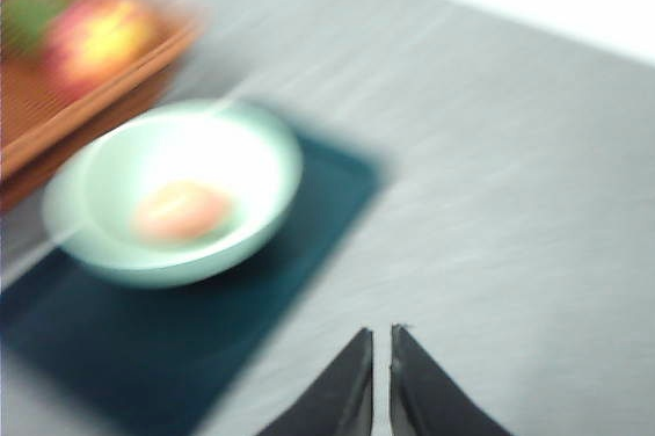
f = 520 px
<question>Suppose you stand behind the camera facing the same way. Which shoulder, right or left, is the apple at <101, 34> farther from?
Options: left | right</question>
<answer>right</answer>
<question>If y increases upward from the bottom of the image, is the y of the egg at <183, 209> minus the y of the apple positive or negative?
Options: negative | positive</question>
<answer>negative</answer>
